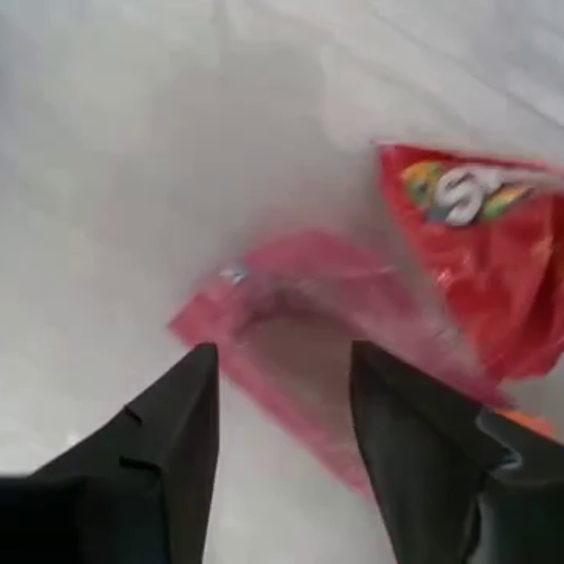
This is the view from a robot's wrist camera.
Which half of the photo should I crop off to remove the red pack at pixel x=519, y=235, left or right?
right

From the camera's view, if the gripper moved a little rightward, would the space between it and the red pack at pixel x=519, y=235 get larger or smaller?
smaller

